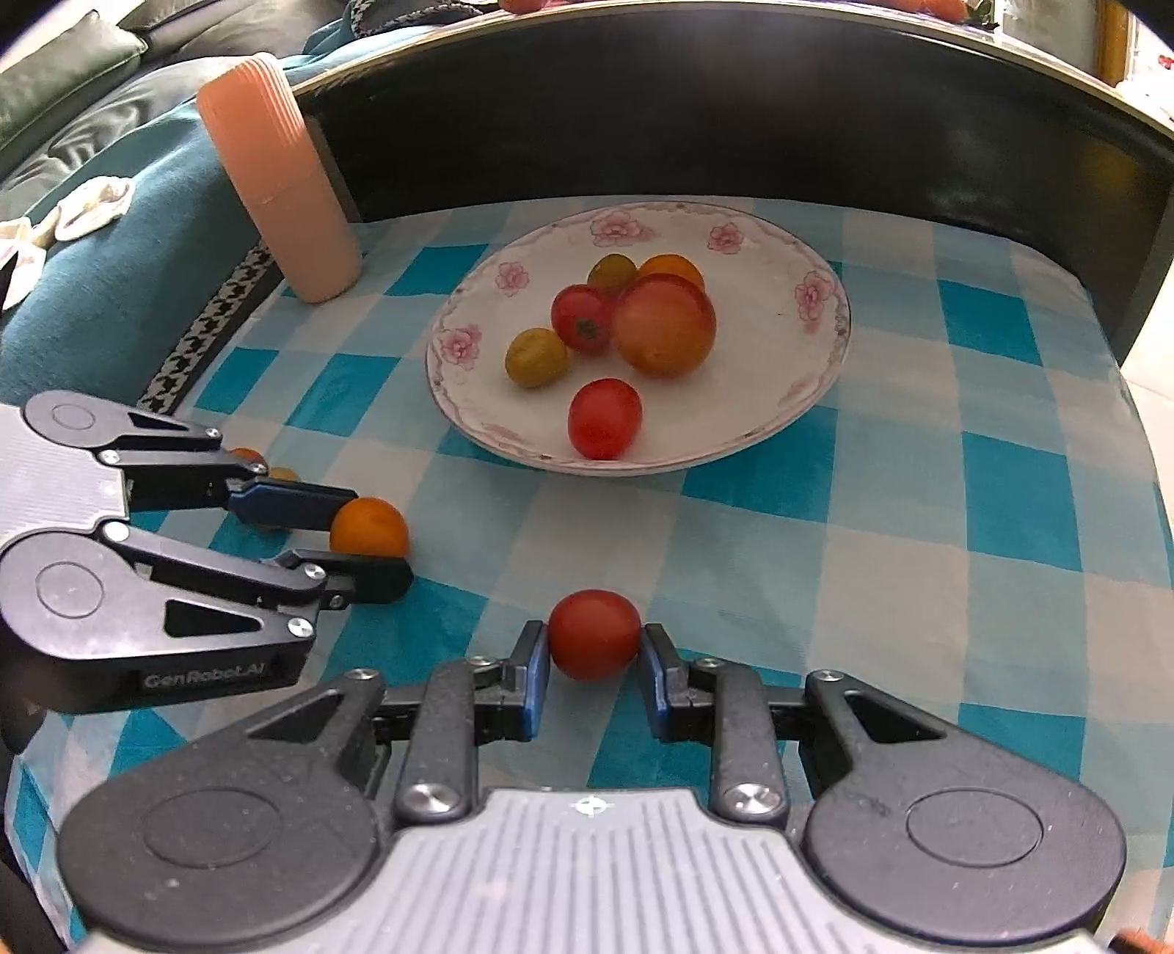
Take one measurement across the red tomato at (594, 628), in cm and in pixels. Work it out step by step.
Physical span: about 2.4 cm
Opposite edges: (594, 589), (594, 679)
Span in pixels = 679 - 589 = 90 px
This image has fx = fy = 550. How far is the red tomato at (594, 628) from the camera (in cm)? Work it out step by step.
Depth = focal length * physical span / span in pixels = 550 * 2.4 / 90 = 14.7 cm
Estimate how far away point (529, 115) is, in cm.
28.1
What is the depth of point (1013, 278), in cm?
22.5
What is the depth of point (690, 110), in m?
0.250
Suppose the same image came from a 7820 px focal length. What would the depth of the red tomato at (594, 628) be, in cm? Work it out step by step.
Depth = focal length * physical span / span in pixels = 7820 * 2.4 / 90 = 208.5 cm
